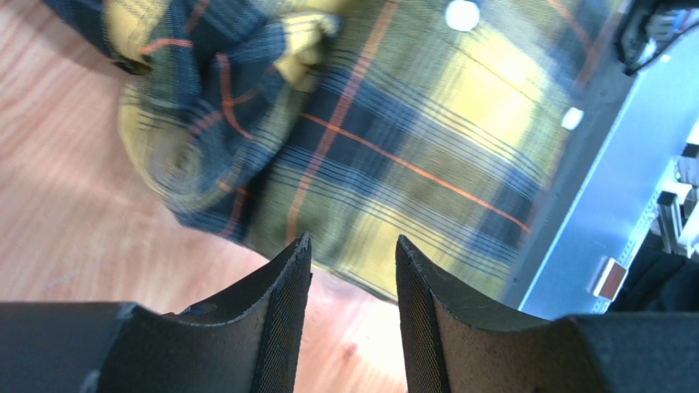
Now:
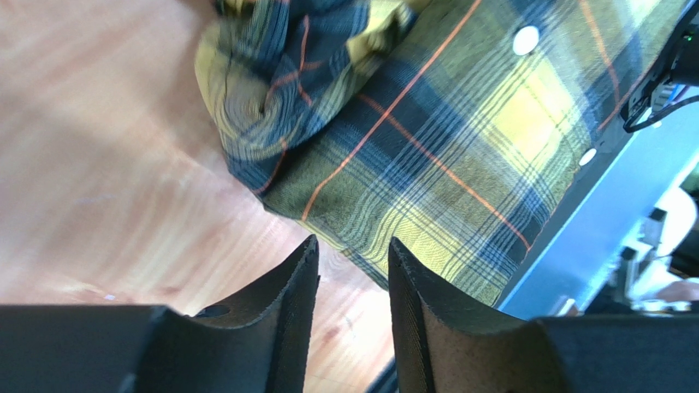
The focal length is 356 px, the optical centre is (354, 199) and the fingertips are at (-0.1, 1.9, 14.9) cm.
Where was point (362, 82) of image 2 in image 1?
[307, 100]
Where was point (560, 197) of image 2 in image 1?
[550, 168]
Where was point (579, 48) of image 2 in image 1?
[529, 9]
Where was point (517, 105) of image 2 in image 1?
[472, 83]
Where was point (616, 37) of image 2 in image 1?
out of view
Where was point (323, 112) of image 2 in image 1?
[262, 142]
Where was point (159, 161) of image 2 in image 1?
[116, 228]
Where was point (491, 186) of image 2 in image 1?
[464, 174]
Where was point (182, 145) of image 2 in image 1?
[135, 207]
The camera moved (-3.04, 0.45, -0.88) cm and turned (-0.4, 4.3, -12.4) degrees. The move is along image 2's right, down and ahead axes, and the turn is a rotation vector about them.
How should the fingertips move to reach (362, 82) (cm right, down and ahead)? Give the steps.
Same point in image 1: (307, 100)
Lens distortion: small
Without the rotation = (307, 100) rotated by (0.4, -4.3, 12.4) degrees = (303, 85)
Shift in x = 303 - 362 = -59 px
Pixels from centre = 303 - 354 = -51 px
Depth = (focal length * move right - pixels from centre * move ahead) / shift = (356 * (-3.04) - (-51) * (-0.88)) / (-59) = (-1082.24 - 44.88) / (-59) = -1127.12 / (-59) = 19.1 cm
Right of the camera = (x - centre x) * depth / focal length = (362 - 354) * 19.1 / 356 = 0.4 cm
Down from the camera = (y - centre y) * depth / focal length = (82 - 199) * 19.1 / 356 = -6.3 cm
From the fingertips = (right, down, depth) - fingertips = (0.4, -6.3, 19.1) - (-0.1, 1.9, 14.9) = (0.5, -8.2, 4.2) cm
Between the fingers? no
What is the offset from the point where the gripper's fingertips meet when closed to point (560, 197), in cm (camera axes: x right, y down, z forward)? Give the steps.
Same point in image 1: (550, 168)
Lens distortion: small
Without the rotation = (550, 168) rotated by (0.4, -4.3, 12.4) degrees = (519, 205)
Shift in x = 519 - 560 = -41 px
Pixels from centre = 519 - 354 = 165 px
Depth = (focal length * move right - pixels from centre * move ahead) / shift = (356 * (-3.04) - 165 * (-0.88)) / (-41) = (-1082.24 - (-145.2)) / (-41) = -937.04 / (-41) = 22.9 cm
Right of the camera = (x - centre x) * depth / focal length = (560 - 354) * 22.9 / 356 = 13.3 cm
Down from the camera = (y - centre y) * depth / focal length = (197 - 199) * 22.9 / 356 = -0.1 cm
From the fingertips = (right, down, depth) - fingertips = (13.3, -0.1, 22.9) - (-0.1, 1.9, 14.9) = (13.4, -2.0, 8.0) cm
Between the fingers? no
